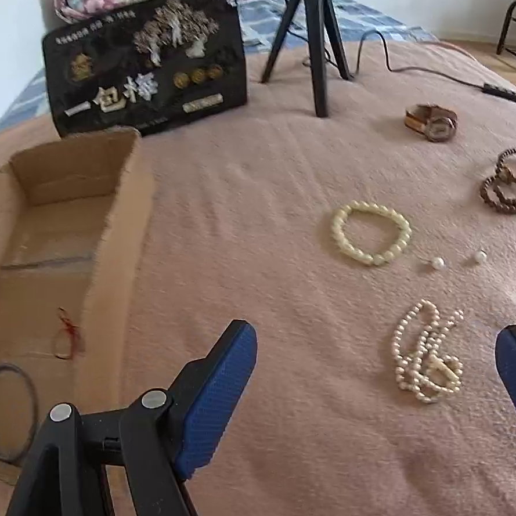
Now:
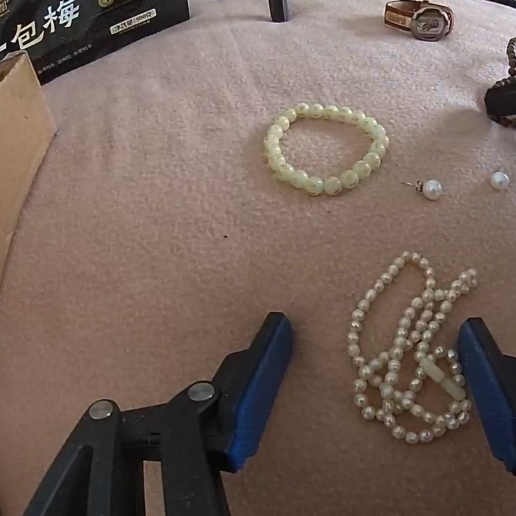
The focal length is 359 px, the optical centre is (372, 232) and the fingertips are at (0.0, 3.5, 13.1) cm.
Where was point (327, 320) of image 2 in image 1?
[380, 335]
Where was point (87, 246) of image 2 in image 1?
[214, 288]
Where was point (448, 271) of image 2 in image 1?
[447, 312]
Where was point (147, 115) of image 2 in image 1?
[238, 195]
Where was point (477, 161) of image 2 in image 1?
[467, 244]
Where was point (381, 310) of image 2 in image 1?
[409, 332]
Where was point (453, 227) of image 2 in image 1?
[450, 286]
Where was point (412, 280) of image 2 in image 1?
[426, 315]
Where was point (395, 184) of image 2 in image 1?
[415, 259]
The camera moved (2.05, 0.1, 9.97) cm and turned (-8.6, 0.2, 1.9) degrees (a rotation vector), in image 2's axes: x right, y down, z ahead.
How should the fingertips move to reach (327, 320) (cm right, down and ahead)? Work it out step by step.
Match in image 1: (380, 335)
Lens distortion: small
Corrected for the turn = (380, 335) rotated by (8.6, -0.2, -1.9) degrees = (381, 278)
Parallax in x = 381 − 327 = 54 px
Pixels from centre = 381 − 372 = 9 px
Depth = (focal length × move right − pixels from centre × move ahead) / parallax = (359 × 2.05 − 9 × 9.97) / 54 = (735.95 − 89.73) / 54 = 646.22 / 54 = 12.0 cm
Right of the camera = (x − centre x) × depth / focal length = (327 − 372) × 12.0 / 359 = -1.5 cm
Down from the camera = (y − centre y) × depth / focal length = (320 − 232) × 12.0 / 359 = 2.9 cm
Offset = (right, down, depth) − fingertips = (-1.5, 2.9, 12.0) − (0.0, 3.5, 13.1) = (-1.5, -0.6, -1.1) cm
Between the fingers? yes
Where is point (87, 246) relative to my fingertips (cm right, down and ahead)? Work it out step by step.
Match in image 1: (214, 288)
Lens distortion: too large to triangulate
Depth by eye ≈ 12.1 cm
Right of the camera ≈ -12.6 cm
Down from the camera ≈ 0.6 cm
Offset = (right, down, depth) − fingertips = (-12.6, 0.6, 12.1) − (0.0, 3.5, 13.1) = (-12.6, -2.9, -1.0) cm
Between the fingers? no
